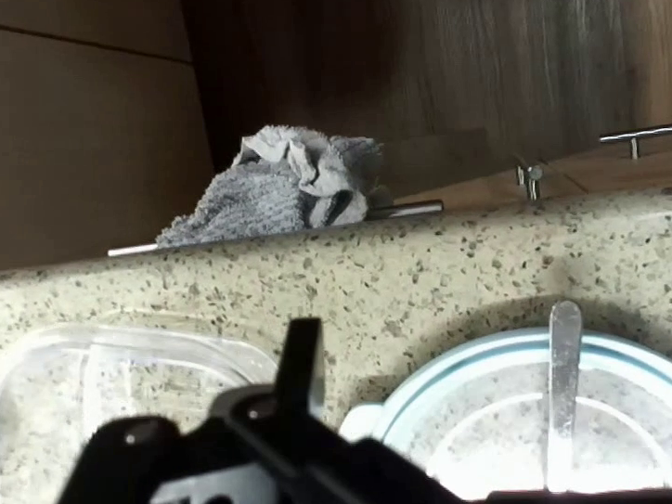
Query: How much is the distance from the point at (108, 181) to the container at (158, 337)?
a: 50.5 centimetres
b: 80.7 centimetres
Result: a
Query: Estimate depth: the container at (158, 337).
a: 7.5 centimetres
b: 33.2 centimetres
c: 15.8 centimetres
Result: b
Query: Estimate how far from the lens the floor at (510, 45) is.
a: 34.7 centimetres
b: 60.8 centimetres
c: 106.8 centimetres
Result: c
